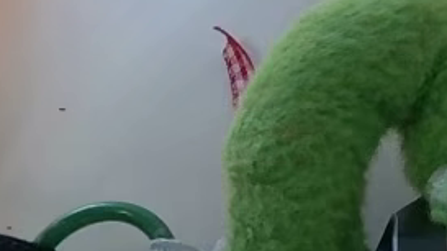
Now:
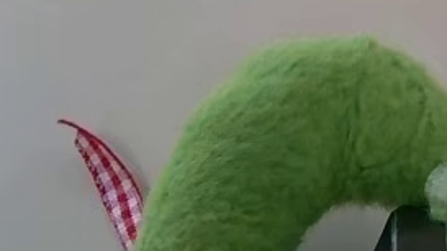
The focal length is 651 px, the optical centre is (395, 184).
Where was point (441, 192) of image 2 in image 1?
moved
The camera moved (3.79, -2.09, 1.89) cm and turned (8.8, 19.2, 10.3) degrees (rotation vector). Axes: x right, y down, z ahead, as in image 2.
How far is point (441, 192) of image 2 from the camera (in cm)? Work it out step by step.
Same point in image 1: it moved, so can't triangulate
Depth: about 8.5 cm
